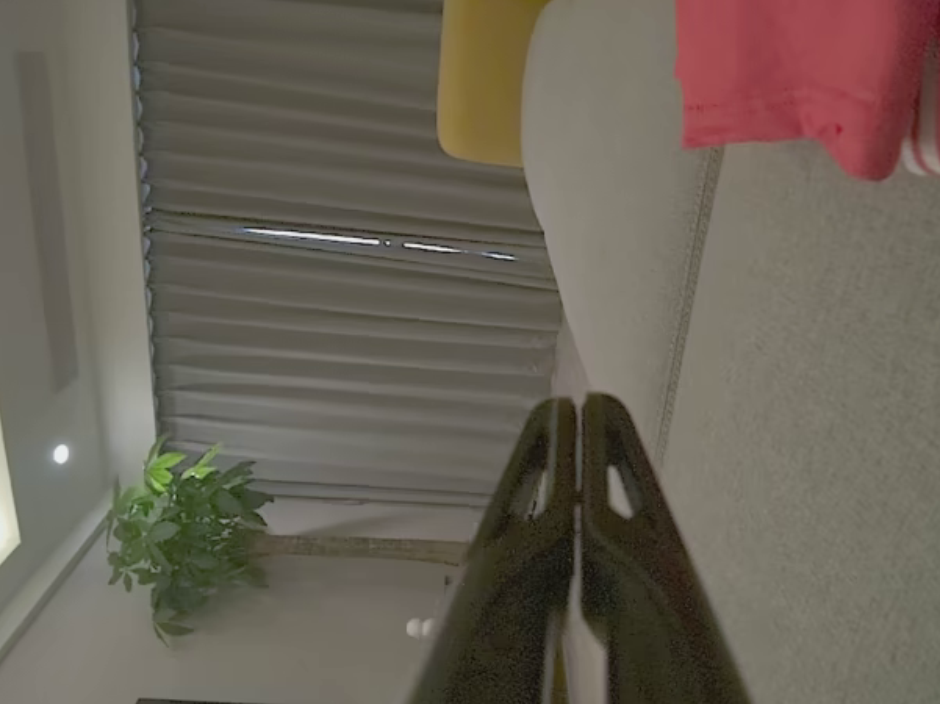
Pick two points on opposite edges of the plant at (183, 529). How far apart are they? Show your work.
Real size: about 69.5 cm
Opposite edges: (110, 579), (250, 484)
Size in pixels = sqrt((250 - 110)^2 + (579 - 484)^2) = 169 px
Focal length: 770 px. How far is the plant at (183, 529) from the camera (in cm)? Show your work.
Depth = focal length * real size / size in pixels = 770 * 69.5 / 169 = 316.7 cm
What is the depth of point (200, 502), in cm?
329.8
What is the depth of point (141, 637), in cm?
318.9
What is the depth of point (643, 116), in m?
0.637
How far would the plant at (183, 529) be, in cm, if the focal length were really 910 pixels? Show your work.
Depth = focal length * real size / size in pixels = 910 * 69.5 / 169 = 374.2 cm
